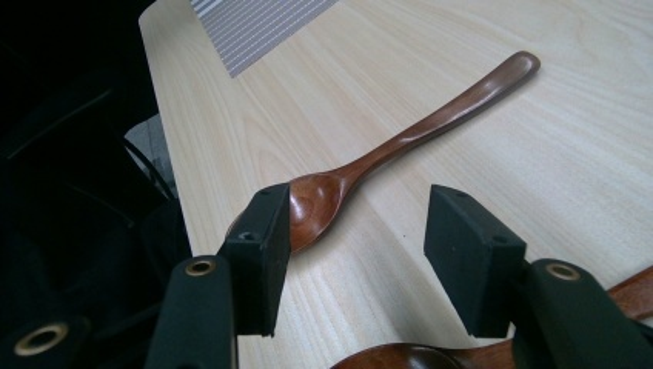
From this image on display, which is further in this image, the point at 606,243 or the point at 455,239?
the point at 606,243

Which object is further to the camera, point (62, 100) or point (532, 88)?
point (62, 100)

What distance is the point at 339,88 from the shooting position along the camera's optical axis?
0.224 m

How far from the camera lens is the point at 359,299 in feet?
0.490

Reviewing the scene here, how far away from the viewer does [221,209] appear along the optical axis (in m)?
0.213

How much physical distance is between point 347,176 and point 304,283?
0.058m

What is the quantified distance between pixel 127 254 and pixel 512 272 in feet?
1.166

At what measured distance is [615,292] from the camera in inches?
4.36

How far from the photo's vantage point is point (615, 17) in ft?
0.548

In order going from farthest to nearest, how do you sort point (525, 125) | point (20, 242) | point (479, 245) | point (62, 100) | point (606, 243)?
point (62, 100) → point (20, 242) → point (525, 125) → point (606, 243) → point (479, 245)

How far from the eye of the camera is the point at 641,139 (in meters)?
0.135

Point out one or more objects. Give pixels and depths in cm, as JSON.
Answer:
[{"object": "spoon", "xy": [385, 154], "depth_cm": 17.0}]

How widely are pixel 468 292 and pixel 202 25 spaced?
391 mm

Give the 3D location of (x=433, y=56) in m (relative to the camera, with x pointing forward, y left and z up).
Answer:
(0.204, -0.066, 0.079)

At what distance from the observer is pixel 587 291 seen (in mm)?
61

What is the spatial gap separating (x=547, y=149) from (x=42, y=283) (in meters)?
0.367

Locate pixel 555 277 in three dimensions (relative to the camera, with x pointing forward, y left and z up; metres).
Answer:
(0.064, -0.044, -0.018)

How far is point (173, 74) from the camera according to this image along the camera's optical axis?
0.338 m
